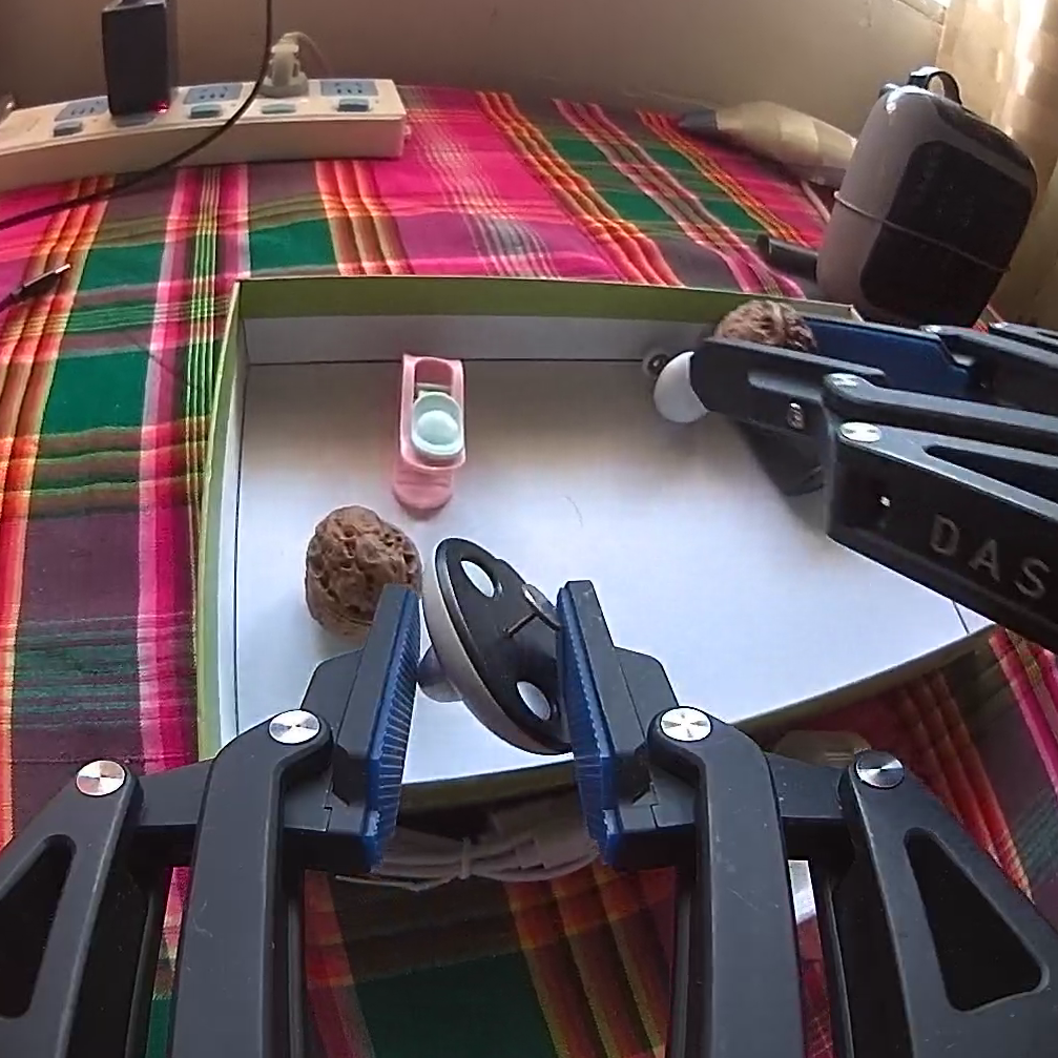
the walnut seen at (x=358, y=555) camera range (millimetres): 133
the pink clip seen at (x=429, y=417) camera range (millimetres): 172
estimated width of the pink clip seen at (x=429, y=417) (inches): 0.7
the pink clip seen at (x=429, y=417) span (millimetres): 46
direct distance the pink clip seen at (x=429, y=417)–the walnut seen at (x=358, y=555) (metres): 0.050
